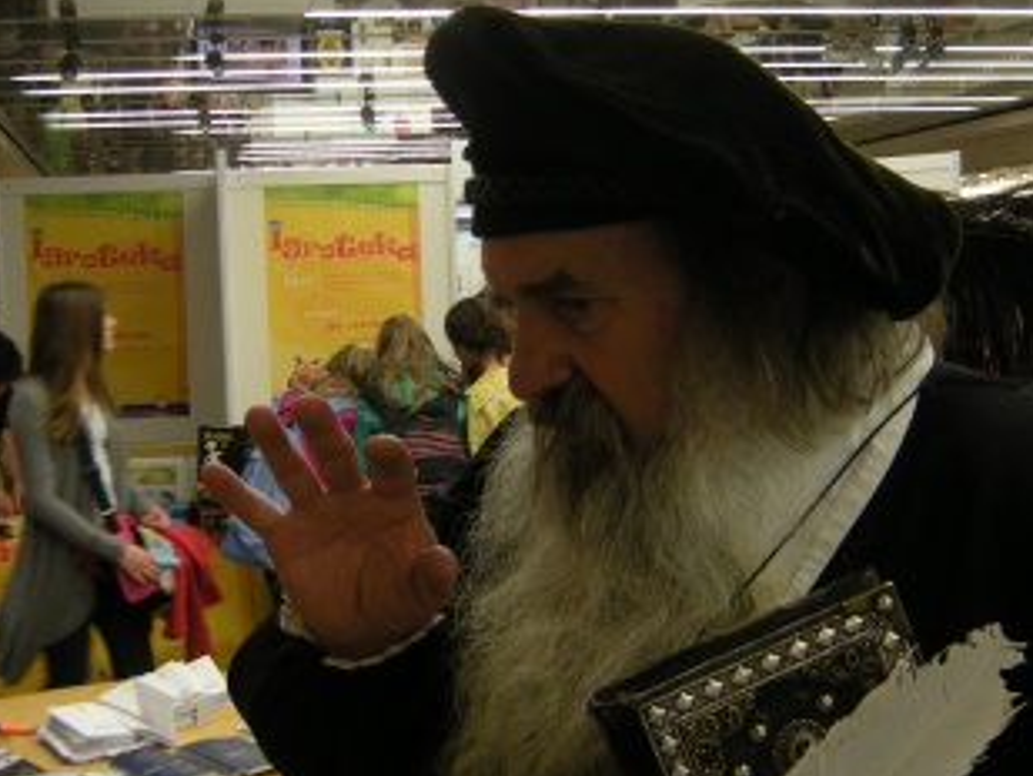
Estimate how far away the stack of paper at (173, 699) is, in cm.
295.5
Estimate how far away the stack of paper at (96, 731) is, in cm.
286.6
